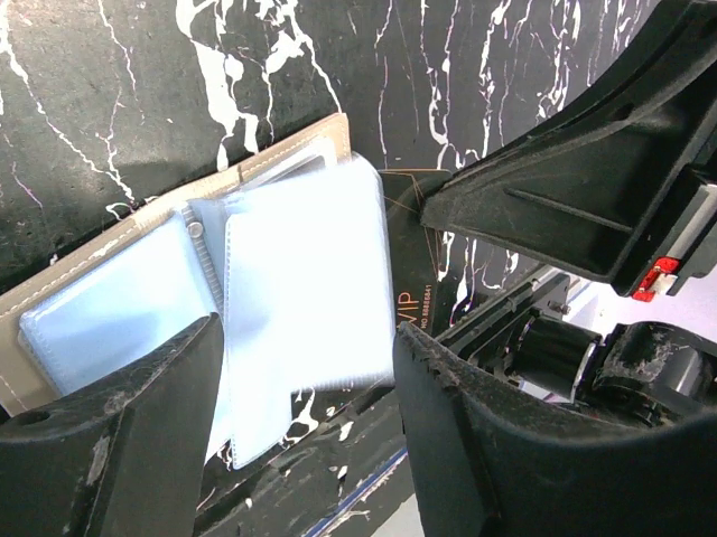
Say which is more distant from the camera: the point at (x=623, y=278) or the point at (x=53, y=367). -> The point at (x=623, y=278).
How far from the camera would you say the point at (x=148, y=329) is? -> About 15.4 centimetres.
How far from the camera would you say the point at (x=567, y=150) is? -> About 19.2 centimetres.
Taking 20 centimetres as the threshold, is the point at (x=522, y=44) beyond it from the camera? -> Yes.
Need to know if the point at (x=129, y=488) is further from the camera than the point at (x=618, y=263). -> No.
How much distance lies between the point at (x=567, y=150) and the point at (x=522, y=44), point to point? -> About 15.9 centimetres.
